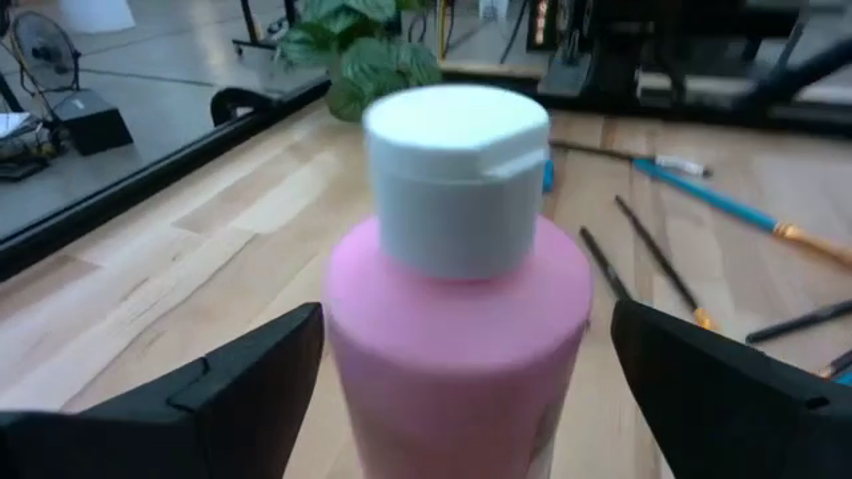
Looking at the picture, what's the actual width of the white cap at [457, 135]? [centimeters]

approximately 2.5 centimeters

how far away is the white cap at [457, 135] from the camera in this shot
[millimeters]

approximately 57 millimeters

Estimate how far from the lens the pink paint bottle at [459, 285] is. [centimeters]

approximately 6.7 centimeters

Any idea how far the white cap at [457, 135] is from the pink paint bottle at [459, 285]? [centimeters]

approximately 2.3 centimeters

